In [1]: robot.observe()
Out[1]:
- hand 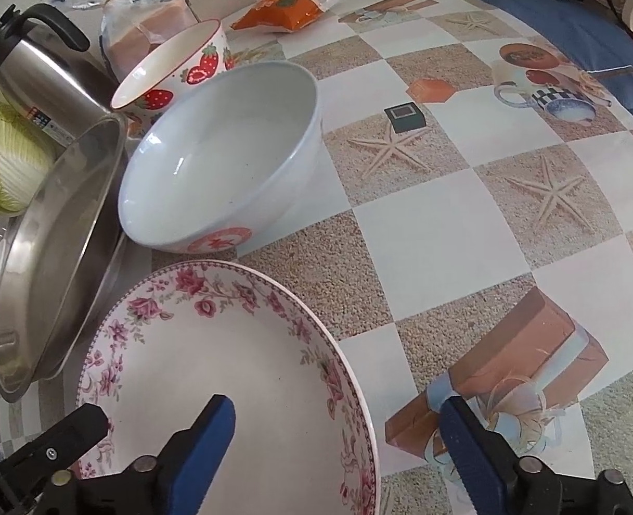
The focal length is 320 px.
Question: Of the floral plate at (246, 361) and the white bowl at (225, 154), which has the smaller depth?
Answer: the floral plate

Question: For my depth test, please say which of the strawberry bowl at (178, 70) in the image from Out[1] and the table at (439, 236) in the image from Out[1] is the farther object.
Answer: the strawberry bowl

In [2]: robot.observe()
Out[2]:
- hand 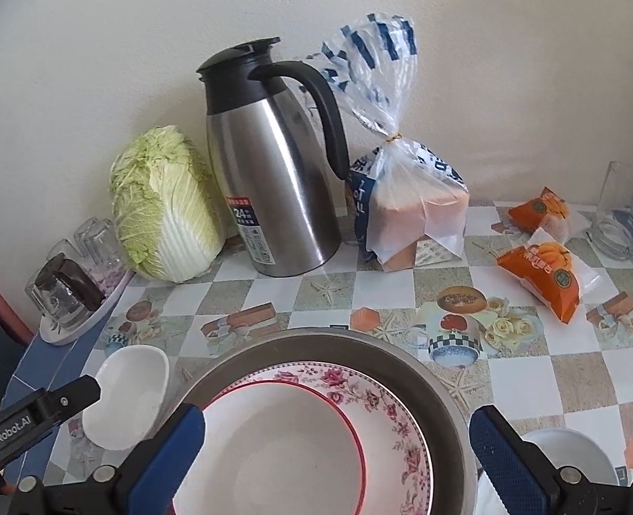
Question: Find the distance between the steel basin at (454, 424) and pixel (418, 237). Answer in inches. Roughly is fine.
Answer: 8 in

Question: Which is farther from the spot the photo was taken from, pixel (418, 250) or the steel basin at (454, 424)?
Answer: pixel (418, 250)

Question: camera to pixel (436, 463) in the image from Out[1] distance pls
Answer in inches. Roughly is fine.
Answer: 4 in

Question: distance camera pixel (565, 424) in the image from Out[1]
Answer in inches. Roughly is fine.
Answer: 3 in

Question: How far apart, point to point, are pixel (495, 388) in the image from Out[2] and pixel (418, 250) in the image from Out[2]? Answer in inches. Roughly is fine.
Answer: 6 in

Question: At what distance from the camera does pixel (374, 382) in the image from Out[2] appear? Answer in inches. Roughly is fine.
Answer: 8 in

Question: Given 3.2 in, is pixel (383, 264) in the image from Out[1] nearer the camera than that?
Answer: nope

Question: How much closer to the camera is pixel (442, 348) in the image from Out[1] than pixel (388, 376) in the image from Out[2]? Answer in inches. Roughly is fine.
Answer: 3 in

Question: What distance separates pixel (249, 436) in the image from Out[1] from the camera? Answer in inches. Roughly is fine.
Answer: 5 in

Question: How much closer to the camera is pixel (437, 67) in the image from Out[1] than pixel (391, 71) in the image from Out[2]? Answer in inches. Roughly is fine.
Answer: 2 in

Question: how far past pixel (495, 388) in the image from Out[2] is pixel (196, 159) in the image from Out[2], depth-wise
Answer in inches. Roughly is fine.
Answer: 6 in

